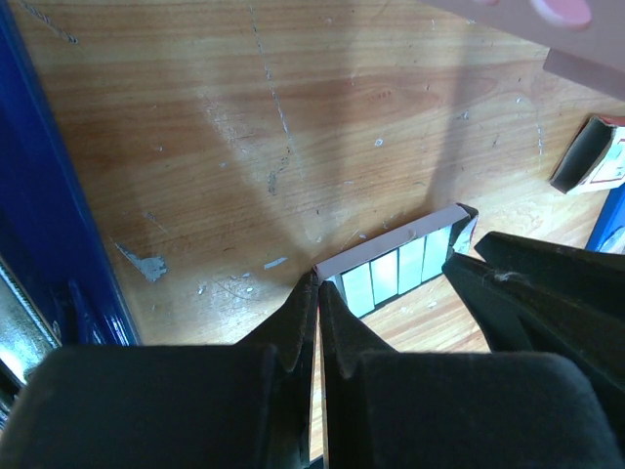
Judging from the image, how far is the spot at x=140, y=297 from the spot at x=125, y=100? Answer in inches. Just the number.
=> 2
Camera distance of the spot at x=193, y=129? Answer in inches. Just the number.
=> 4
More than 1 inch between the camera and the spot at x=125, y=100? True or false?
=> True.
Is the spot at x=602, y=324 more distant from the camera than 2 inches? True or false?
=> True.
Estimate the distance between the camera and the spot at x=140, y=297. Answer in inches. Just the number.
=> 4
Estimate the camera's range to the spot at x=31, y=174. Answer in inches. Just the number.
=> 3
Distance of the spot at x=121, y=183 from the lens? Answer in inches. Just the number.
=> 4
